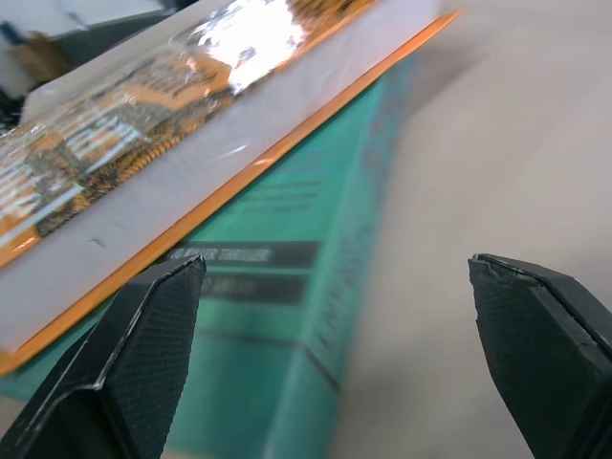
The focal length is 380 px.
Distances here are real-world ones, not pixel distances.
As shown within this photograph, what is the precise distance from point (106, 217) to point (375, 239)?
104mm

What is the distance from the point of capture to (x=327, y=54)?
0.166 m

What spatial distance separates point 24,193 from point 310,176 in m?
0.117

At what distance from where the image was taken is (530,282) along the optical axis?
7.6 cm

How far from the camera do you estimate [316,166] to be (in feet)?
0.525

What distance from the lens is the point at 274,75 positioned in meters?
0.157

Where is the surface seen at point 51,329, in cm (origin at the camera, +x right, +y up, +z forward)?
(-9.3, -3.7, 13.9)

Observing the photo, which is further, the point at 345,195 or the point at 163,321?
the point at 345,195

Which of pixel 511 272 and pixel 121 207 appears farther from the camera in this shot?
pixel 121 207

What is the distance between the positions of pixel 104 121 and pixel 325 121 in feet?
0.351

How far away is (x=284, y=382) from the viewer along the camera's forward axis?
0.095 m

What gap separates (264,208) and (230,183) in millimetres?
21

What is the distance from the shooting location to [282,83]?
160 millimetres

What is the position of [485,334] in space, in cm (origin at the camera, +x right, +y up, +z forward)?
(4.5, -2.6, 9.2)

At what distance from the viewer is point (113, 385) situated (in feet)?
0.188

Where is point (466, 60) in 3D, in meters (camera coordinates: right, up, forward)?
(0.102, 0.105, 0.232)

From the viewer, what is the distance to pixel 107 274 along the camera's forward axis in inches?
5.78

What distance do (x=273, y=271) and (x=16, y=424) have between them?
8.0 centimetres

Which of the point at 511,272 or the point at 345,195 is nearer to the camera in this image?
the point at 511,272

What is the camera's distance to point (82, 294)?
0.143 meters

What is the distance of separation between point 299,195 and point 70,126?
118mm
